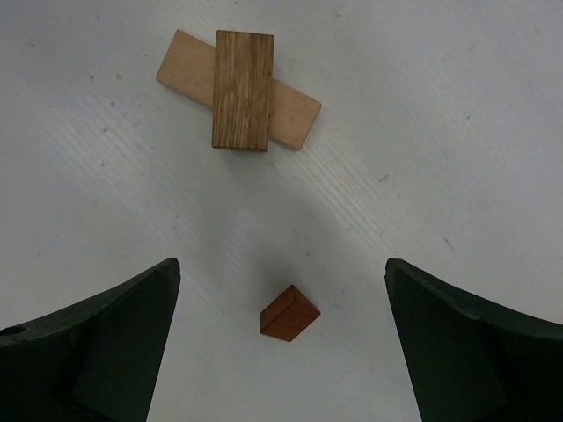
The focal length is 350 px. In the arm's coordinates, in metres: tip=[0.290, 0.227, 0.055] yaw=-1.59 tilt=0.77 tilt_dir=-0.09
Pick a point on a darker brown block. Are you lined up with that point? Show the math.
Darker brown block: pixel (290, 314)
Where the gripper would land if lowered straight down: (279, 233)
Gap right in the picture ≈ 0.006 m
Gap up in the picture ≈ -0.046 m
Picture right, in the arm's axes = (cos(yaw), sin(yaw)) = (cos(-1.59), sin(-1.59)) = (-0.019, -1.000)
Picture up, in the arm's axes = (-sin(yaw), cos(yaw)) = (1.000, -0.019)
Move = gap right × picture right + gap up × picture up = 0.006 × (-0.019, -1.000) + (-0.046) × (1.000, -0.019) = (-0.046, -0.005) m
Target = tip + move = (0.290, 0.227) + (-0.046, -0.005) = (0.244, 0.222) m
Length of the move = √((-0.046)² + (-0.005)²) = 0.046 m
Lined up (within 0.02 m)? 0.046 ≥ 0.02, so no
